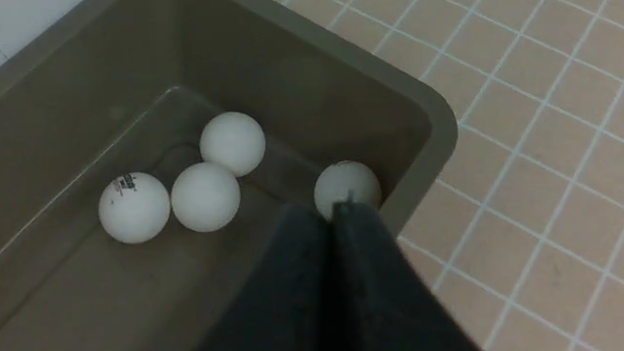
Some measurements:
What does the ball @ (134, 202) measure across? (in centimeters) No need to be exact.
4 centimeters

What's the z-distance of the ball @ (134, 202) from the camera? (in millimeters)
493 millimeters

